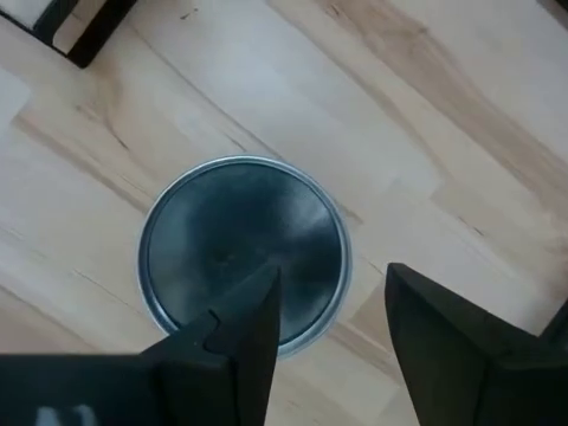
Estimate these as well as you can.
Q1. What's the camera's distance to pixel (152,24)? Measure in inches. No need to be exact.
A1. ~8 inches

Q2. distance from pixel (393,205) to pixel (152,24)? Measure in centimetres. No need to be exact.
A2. ~17 centimetres

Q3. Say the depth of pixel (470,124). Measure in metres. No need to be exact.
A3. ~0.22 metres

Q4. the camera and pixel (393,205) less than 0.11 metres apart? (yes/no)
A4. no

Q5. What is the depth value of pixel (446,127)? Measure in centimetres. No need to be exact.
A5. ~22 centimetres

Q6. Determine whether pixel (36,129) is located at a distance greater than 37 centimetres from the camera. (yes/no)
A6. no

